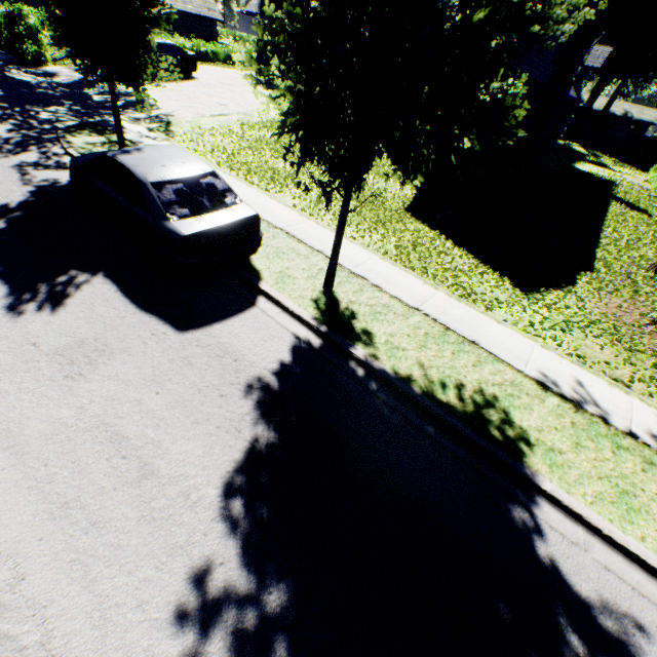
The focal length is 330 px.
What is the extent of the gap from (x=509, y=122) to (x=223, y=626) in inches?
269

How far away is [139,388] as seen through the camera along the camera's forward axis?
4289mm

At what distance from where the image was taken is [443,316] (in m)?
6.82

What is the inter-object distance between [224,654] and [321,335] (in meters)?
4.06

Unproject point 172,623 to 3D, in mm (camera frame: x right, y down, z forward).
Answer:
(-1290, 2448, 2725)

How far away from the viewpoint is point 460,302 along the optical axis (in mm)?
7391

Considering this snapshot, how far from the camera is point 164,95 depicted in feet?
53.5

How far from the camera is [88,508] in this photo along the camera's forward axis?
3205mm

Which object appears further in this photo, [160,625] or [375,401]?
[375,401]

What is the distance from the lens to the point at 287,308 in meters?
6.05

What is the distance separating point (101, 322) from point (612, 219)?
17710mm

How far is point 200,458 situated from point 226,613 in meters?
1.47

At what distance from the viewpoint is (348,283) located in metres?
7.03

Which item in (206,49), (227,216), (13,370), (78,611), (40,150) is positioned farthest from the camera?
(206,49)

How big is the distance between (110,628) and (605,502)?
5595mm

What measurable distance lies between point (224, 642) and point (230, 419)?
2.11 metres

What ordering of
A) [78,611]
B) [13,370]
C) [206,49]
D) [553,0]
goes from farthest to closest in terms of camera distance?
[206,49] → [13,370] → [553,0] → [78,611]

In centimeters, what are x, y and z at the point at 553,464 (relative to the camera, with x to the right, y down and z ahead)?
(313, 189, 457)

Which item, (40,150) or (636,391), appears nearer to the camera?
(636,391)

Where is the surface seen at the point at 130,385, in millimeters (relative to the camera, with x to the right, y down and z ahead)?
(-2585, 745, 4297)

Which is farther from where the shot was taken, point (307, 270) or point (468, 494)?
point (307, 270)

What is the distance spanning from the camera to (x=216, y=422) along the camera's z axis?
415cm

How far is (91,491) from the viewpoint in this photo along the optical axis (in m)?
3.32
